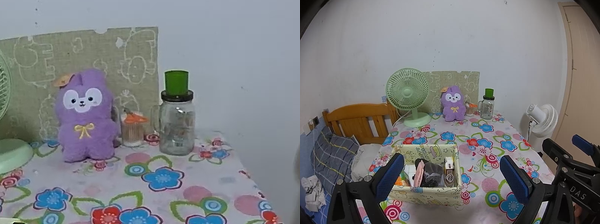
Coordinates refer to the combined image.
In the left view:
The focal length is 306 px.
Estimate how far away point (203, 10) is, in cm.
71.1
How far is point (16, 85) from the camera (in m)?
0.750
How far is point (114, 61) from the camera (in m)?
0.751
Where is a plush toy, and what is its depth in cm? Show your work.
Location: (84, 115)
Opposite edges: (57, 118), (111, 113)
Apparent size = √((111 - 57)² + (118 - 113)²) = 54 px
Physical size ≈ 12.7 cm
Distance from the camera = focal length × physical size / apparent size = 306 × 12.7 / 54 = 72.0 cm
